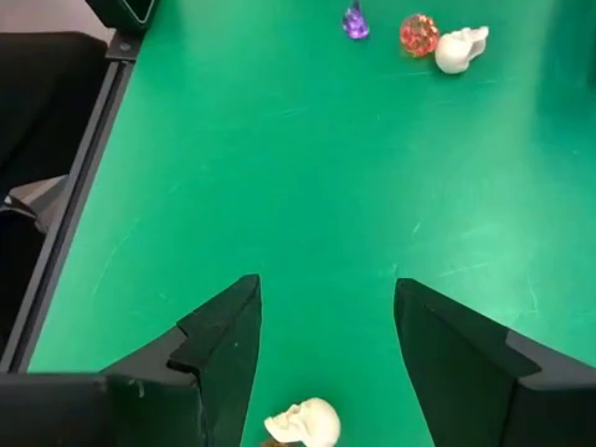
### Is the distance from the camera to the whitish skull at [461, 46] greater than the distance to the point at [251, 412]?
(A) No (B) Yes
(B)

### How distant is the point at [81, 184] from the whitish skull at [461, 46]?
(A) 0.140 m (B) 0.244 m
(B)

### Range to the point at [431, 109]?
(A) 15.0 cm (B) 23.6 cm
(B)

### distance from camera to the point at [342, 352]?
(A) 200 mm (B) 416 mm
(A)

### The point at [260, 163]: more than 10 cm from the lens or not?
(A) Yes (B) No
(A)

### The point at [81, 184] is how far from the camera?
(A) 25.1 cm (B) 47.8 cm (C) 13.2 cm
(A)

